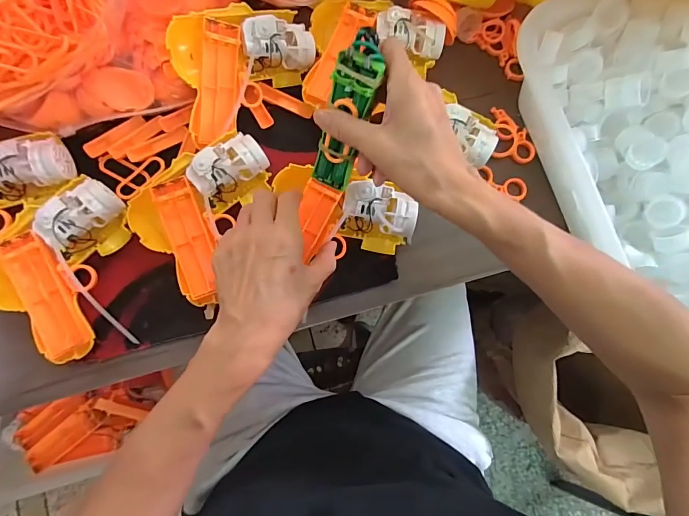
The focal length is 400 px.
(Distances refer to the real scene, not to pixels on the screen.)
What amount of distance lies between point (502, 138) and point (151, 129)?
1.194 ft

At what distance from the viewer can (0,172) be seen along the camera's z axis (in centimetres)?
35.1

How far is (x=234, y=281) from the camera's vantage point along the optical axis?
30.0 centimetres

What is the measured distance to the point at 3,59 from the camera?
1.026ft

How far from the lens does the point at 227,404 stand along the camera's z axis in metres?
0.286

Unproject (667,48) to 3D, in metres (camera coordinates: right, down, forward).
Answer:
(0.299, -0.194, 0.371)

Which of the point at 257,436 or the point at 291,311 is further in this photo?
the point at 257,436

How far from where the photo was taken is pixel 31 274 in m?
0.351

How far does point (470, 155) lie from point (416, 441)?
0.295 meters

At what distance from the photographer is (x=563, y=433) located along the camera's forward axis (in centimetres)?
50.5

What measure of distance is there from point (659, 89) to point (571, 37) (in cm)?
9.2

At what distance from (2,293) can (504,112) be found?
521 millimetres

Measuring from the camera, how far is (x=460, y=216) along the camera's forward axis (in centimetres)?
26.8

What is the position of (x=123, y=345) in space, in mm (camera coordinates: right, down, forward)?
(-204, 81, 369)

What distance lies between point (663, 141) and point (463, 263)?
0.209 meters

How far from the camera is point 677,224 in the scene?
357 mm

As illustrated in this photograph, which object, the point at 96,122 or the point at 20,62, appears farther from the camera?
the point at 96,122

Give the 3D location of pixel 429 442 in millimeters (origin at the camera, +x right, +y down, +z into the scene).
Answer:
(90, 197, 426)

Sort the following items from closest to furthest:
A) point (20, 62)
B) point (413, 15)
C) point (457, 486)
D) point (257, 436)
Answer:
1. point (457, 486)
2. point (20, 62)
3. point (413, 15)
4. point (257, 436)

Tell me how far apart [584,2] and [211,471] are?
1.966ft

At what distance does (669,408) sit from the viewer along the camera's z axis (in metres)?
0.256

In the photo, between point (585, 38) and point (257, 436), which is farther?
point (257, 436)

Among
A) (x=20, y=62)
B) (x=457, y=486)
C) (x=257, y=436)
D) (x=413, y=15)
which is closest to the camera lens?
(x=457, y=486)
